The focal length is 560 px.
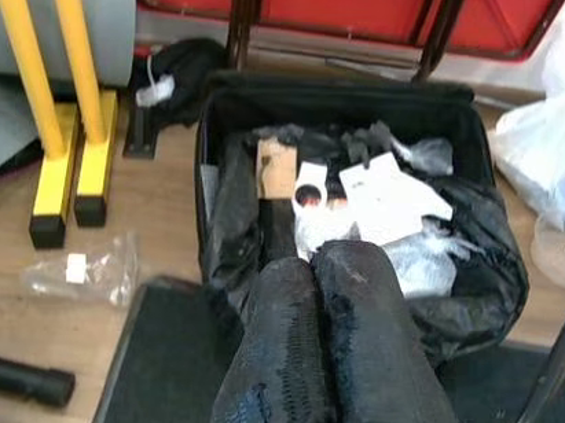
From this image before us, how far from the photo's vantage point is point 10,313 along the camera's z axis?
0.928 metres

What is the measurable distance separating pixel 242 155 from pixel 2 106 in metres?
0.478

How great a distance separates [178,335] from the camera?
936 millimetres

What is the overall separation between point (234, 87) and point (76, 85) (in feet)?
1.002

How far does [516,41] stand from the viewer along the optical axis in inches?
45.21

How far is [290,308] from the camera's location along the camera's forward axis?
0.268 ft

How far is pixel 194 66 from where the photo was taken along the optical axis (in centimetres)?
118.2

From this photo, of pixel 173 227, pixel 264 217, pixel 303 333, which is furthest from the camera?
pixel 173 227

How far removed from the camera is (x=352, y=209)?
0.897 meters

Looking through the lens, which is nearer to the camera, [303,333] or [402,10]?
[303,333]

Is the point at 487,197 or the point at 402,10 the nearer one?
the point at 487,197

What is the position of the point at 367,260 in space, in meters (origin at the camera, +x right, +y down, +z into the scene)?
(0.013, 0.007, 0.087)

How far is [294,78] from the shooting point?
0.893m

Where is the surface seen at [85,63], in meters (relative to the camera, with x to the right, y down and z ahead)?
(-0.334, -0.253, 0.935)

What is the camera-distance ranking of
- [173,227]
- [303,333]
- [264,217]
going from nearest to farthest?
[303,333], [264,217], [173,227]

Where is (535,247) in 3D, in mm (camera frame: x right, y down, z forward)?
(522, 74, 1138)

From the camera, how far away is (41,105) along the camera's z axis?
945 mm

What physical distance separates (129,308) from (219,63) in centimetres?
55.3

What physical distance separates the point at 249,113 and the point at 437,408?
878 millimetres

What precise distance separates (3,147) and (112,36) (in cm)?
28.2

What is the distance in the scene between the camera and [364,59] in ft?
3.825

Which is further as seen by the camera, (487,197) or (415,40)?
(415,40)

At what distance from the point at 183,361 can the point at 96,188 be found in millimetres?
356
